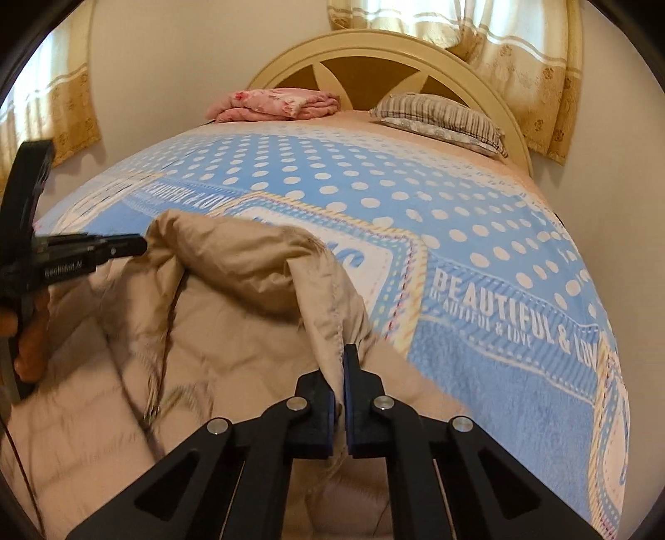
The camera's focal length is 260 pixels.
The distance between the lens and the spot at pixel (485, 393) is 17.6 cm.
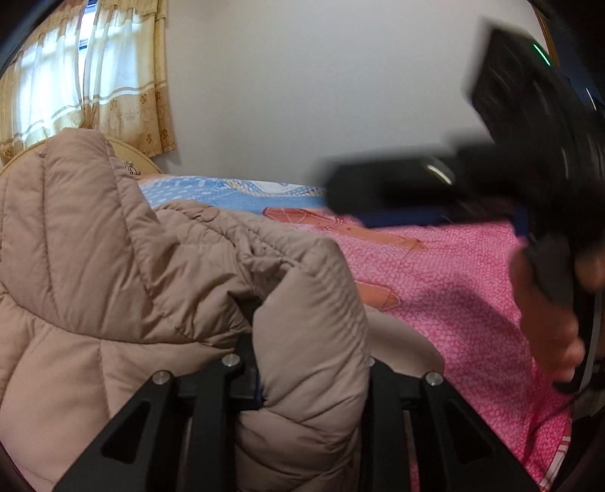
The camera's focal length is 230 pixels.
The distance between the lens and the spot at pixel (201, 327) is 10.1 cm.
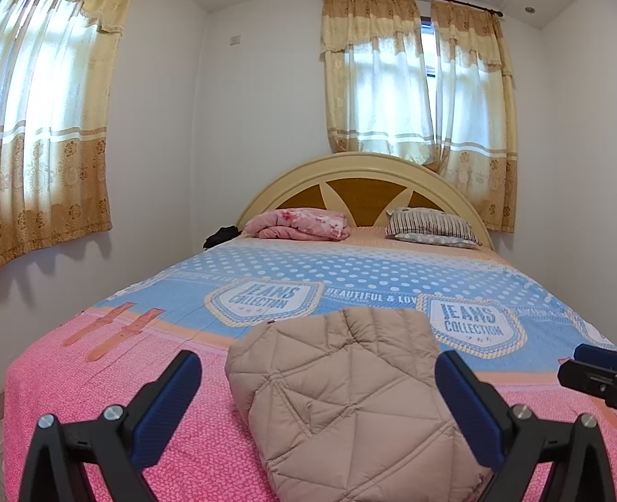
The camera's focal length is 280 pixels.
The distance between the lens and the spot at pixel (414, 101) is 168.3 cm.
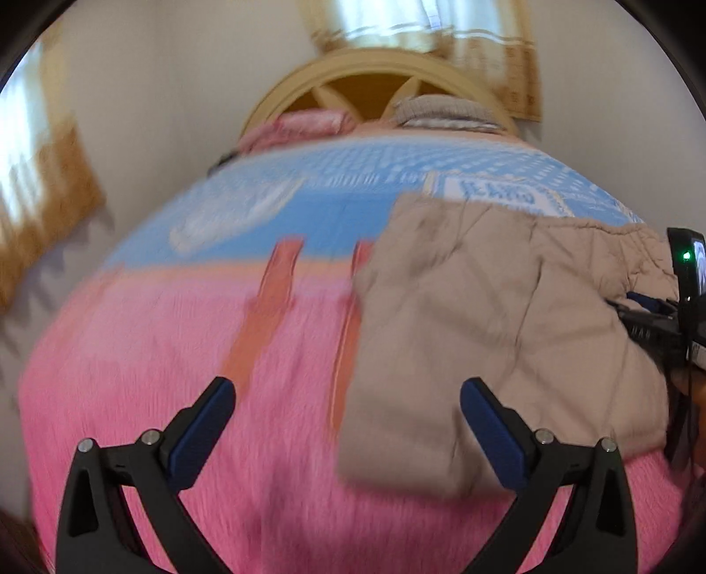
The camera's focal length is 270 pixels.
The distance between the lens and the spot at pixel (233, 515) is 12.8 cm.
